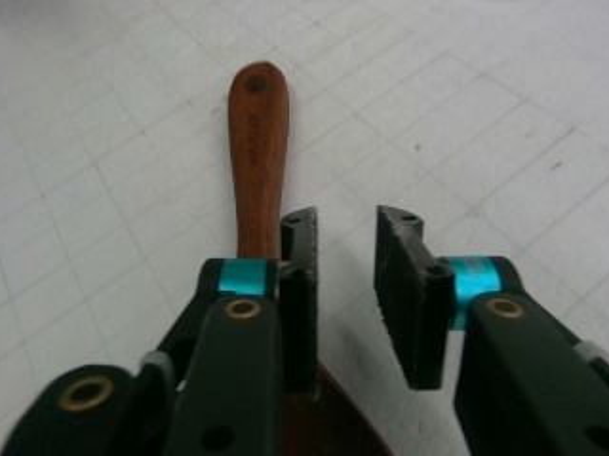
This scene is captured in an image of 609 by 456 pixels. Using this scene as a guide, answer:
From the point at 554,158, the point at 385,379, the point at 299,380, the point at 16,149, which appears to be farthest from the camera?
the point at 16,149

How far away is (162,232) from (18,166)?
0.09 m

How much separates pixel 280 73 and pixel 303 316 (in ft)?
0.39

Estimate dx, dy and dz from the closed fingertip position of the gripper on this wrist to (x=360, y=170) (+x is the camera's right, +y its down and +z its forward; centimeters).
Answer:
(1.1, -2.7, 3.4)

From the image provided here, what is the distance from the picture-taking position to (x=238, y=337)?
0.06 meters

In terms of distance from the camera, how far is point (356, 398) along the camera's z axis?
0.361 ft

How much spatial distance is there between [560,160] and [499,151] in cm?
1.9

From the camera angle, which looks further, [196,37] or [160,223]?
[196,37]

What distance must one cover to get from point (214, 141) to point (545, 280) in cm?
12.6

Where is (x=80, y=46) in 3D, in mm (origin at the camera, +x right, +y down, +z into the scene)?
(-121, -98, 221)

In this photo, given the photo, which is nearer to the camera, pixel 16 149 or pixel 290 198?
pixel 290 198

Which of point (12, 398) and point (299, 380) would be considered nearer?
point (299, 380)

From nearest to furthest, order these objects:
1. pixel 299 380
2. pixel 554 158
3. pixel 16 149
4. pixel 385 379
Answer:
pixel 299 380, pixel 385 379, pixel 554 158, pixel 16 149

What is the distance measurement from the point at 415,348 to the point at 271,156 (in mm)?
89

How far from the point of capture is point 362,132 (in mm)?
155

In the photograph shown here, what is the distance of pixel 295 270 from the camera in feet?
0.24

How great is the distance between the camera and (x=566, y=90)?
0.15 m

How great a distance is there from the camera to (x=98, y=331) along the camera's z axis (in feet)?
0.44

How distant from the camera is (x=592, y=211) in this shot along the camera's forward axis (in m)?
0.12

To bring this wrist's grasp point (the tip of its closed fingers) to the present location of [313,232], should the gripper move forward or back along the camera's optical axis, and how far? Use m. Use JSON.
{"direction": "back", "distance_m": 0.026}

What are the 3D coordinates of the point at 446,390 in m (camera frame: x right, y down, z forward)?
(0.036, 0.042, 0.106)

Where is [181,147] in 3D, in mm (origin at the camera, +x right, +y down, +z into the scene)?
(-50, -33, 169)

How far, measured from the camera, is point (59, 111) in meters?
0.20

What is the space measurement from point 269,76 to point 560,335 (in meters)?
0.14

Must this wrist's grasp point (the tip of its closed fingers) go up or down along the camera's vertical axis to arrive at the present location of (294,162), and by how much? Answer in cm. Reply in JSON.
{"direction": "up", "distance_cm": 3.1}

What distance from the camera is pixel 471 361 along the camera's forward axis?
0.07 meters

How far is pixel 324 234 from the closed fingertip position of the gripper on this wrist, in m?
0.02
